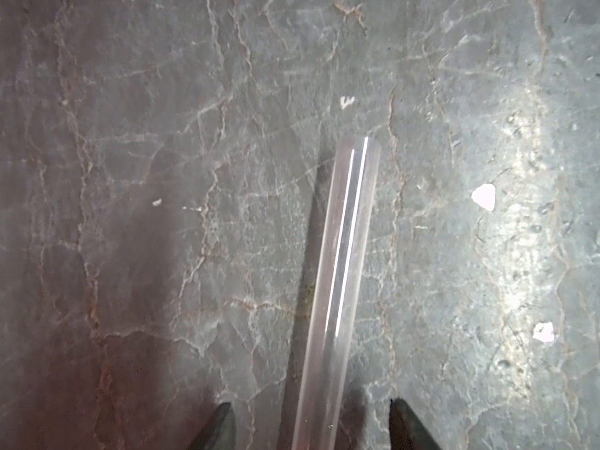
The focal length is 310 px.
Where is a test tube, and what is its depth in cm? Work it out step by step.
Pixel: (357, 158)
Opposite edges: (309, 325), (352, 331)
Size in the image = √((352 - 309)² + (331 - 325)²) = 43 px
Real size ≈ 1.6 cm
Distance from the camera = focal length · real size / size in the image = 310 · 1.6 / 43 = 11.5 cm
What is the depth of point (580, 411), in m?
0.106
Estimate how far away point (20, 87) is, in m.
0.125
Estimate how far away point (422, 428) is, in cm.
8.0
